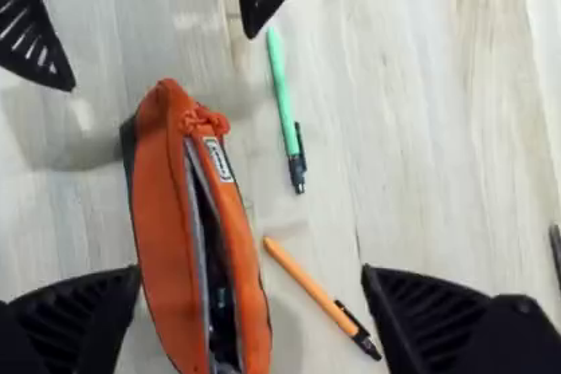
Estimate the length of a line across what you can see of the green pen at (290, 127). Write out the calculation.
True size ~ 14.4 cm
Endpoints: (273, 29), (302, 191)
Size in pixels = sqrt((302 - 273)**2 + (191 - 29)**2) = 165 px
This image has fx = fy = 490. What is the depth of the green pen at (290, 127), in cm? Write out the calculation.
Depth = focal length * true size / size in pixels = 490 * 14.4 / 165 = 42.8 cm
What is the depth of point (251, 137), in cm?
41.9
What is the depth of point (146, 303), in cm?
36.1
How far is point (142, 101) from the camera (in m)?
0.359
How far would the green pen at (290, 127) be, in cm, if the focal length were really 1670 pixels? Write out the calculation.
Depth = focal length * true size / size in pixels = 1670 * 14.4 / 165 = 145.7 cm
